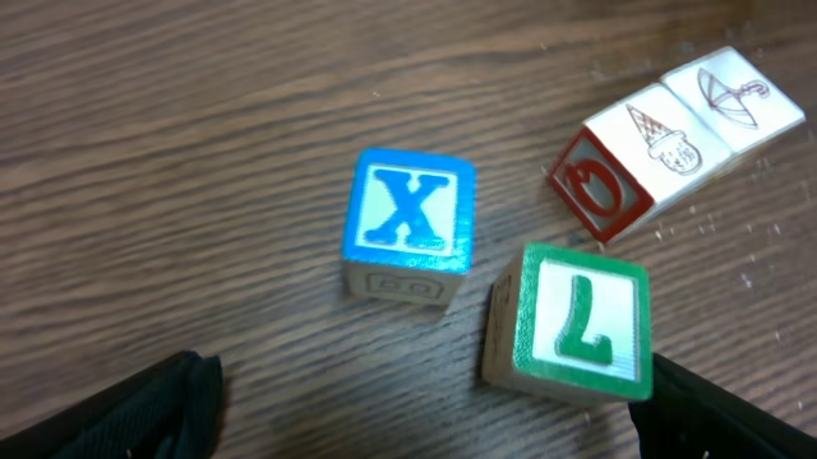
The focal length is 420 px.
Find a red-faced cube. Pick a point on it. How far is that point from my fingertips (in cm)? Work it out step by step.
Where the fingertips would meet: pixel (406, 377), depth: about 9.5 cm
Red-faced cube: pixel (642, 154), depth: about 10.9 cm
Forward = object depth - fingertip depth = 10.9 - 9.5 = 1.4 cm
Right of the fingertips: about 6.3 cm
Down from the fingertips: about -5.4 cm
Total distance = sqrt(forward^2 + right^2 + down^2) = sqrt(1.4^2 + 6.3^2 + (-5.4)^2) = 8.4 cm
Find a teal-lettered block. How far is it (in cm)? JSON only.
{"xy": [568, 346], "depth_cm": 8.7}
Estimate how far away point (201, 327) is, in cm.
11.4
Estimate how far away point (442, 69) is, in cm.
15.7
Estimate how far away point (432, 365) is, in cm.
11.3
